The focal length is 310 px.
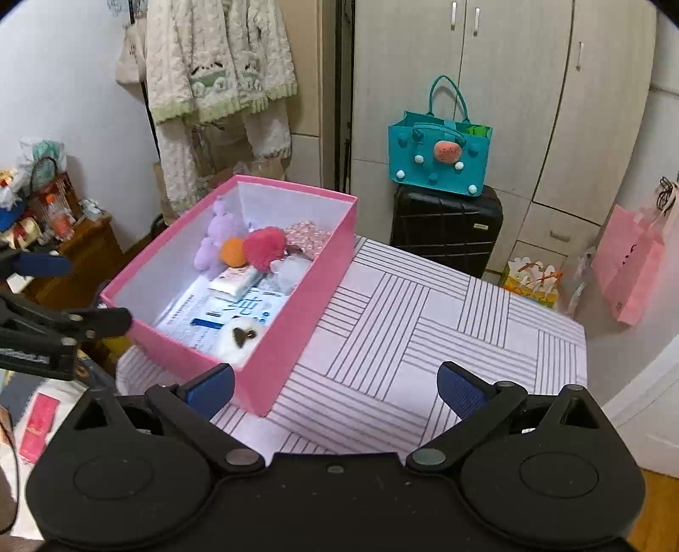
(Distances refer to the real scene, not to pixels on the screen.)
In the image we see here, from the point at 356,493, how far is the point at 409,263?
460 mm

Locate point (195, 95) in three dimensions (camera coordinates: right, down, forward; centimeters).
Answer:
(-41.6, -59.8, 74.7)

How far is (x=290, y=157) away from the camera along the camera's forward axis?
1.32 m

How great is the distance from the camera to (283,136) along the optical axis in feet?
3.94

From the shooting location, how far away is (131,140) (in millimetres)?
1141

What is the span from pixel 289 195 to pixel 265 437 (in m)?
0.33

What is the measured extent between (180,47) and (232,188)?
0.61 m

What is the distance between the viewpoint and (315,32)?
0.87 m

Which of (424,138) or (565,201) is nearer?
(424,138)

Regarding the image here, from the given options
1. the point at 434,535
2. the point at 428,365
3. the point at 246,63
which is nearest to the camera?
the point at 434,535

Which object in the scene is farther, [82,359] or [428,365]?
[82,359]

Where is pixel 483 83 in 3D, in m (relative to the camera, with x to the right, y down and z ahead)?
(0.474, -0.669, 0.754)

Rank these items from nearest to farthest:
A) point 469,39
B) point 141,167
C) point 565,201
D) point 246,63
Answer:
point 469,39, point 246,63, point 565,201, point 141,167

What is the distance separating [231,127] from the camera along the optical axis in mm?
1233

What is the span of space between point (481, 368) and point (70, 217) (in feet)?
4.14

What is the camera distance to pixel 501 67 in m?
0.69

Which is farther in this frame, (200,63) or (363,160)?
(363,160)

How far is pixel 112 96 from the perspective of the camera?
927mm

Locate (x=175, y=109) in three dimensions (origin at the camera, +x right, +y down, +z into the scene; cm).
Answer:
(-44.8, -52.2, 69.6)

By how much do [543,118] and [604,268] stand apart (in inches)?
20.78

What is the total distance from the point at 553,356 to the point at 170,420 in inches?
18.31

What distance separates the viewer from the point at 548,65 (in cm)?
61.2

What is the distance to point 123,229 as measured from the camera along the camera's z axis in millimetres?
1309
